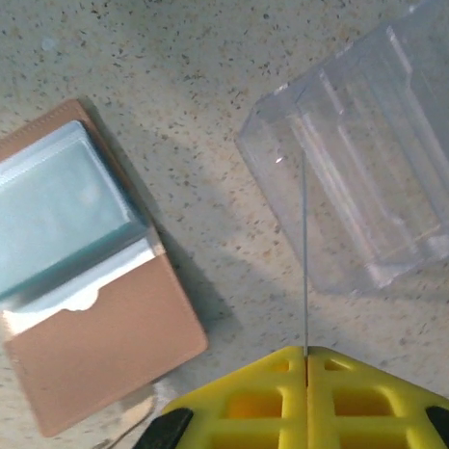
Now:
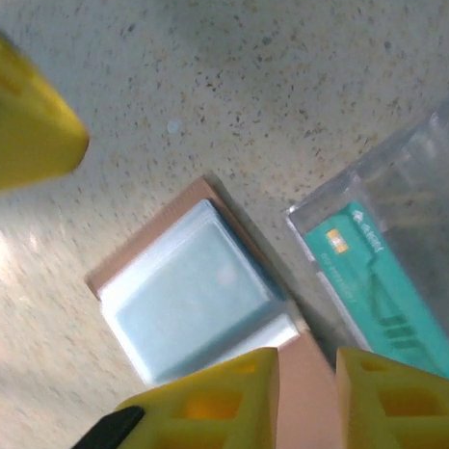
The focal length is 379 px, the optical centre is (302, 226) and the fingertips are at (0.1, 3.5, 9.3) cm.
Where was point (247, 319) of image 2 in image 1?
[106, 238]
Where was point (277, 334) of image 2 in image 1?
[134, 257]
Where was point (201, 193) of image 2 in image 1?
[73, 114]
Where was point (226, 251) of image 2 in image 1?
[93, 172]
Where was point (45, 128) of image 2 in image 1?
out of view
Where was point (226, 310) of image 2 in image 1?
[85, 229]
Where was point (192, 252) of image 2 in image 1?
[55, 169]
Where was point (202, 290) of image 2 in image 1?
[61, 207]
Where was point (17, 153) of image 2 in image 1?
out of view
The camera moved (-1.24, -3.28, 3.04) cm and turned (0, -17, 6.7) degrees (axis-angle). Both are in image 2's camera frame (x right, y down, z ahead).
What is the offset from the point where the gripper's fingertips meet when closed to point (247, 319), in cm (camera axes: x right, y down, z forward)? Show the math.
Match in image 1: (106, 238)
Lens distortion: small
Without the rotation = (106, 238) rotated by (0, 17, -6.7) degrees = (235, 251)
Shift in y = 251 - 319 = -68 px
Pixels from centre = 251 - 226 = 25 px
Depth = (focal length * move down - pixels from centre * move ahead) / shift = (379 * (-3.28) - 25 * 3.04) / (-68) = (-1243.12 - 76) / (-68) = -1319.12 / (-68) = 19.4 cm
Right of the camera = (x - centre x) * depth / focal length = (247 - 302) * 19.4 / 379 = -2.8 cm
Down from the camera = (y - centre y) * depth / focal length = (319 - 226) * 19.4 / 379 = 4.8 cm
From the fingertips = (right, down, depth) - fingertips = (-2.8, 4.8, 19.4) - (0.1, 3.5, 9.3) = (-2.9, 1.3, 10.1) cm
Between the fingers? no
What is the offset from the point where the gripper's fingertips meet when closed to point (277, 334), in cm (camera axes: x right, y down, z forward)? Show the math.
Match in image 1: (134, 257)
Lens distortion: small
Without the rotation = (134, 257) rotated by (0, 17, -6.7) degrees = (260, 266)
Shift in y = 266 - 334 = -68 px
Pixels from centre = 266 - 226 = 40 px
Depth = (focal length * move down - pixels from centre * move ahead) / shift = (379 * (-3.28) - 40 * 3.04) / (-68) = (-1243.12 - 121.6) / (-68) = -1364.72 / (-68) = 20.1 cm
Right of the camera = (x - centre x) * depth / focal length = (277 - 302) * 20.1 / 379 = -1.3 cm
Down from the camera = (y - centre y) * depth / focal length = (334 - 226) * 20.1 / 379 = 5.7 cm
From the fingertips = (right, down, depth) - fingertips = (-1.3, 5.7, 20.1) - (0.1, 3.5, 9.3) = (-1.4, 2.2, 10.8) cm
Between the fingers? no
